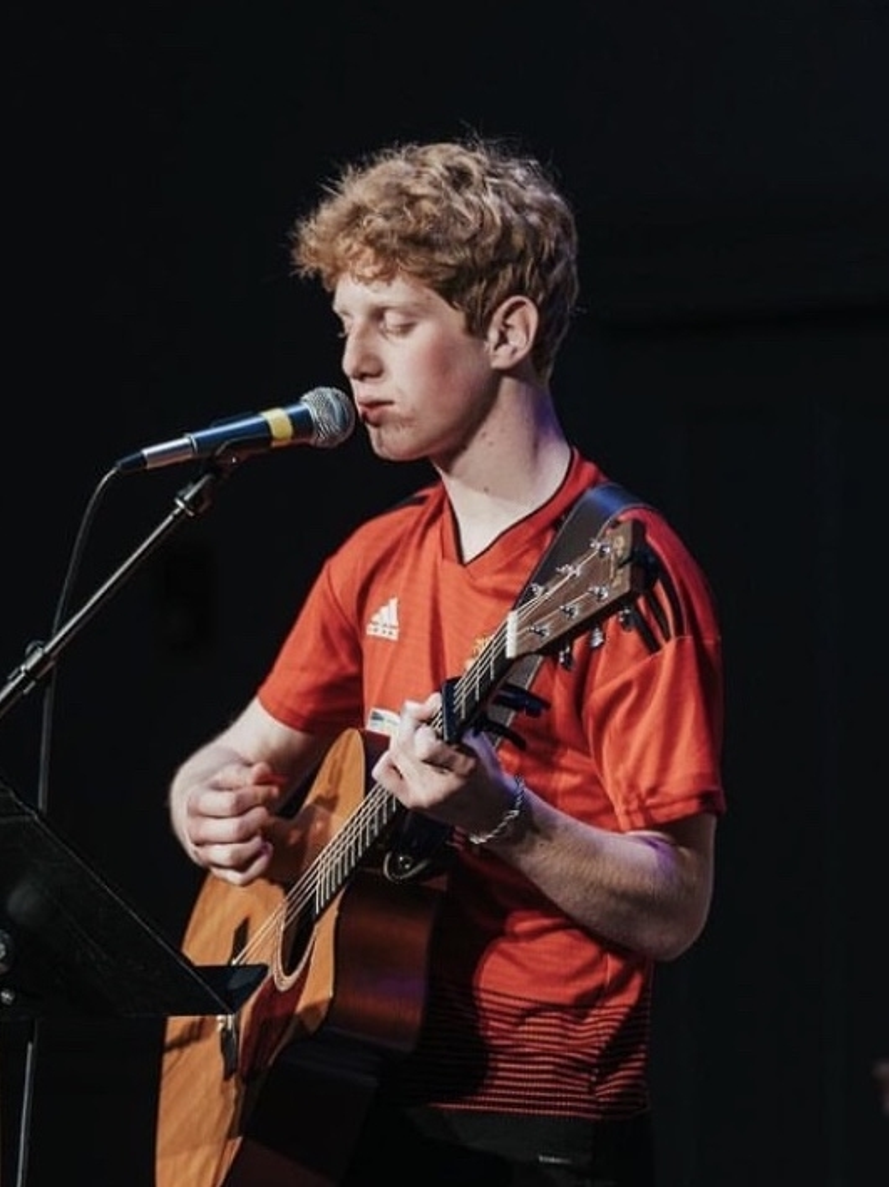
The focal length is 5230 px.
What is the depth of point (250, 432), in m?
5.484
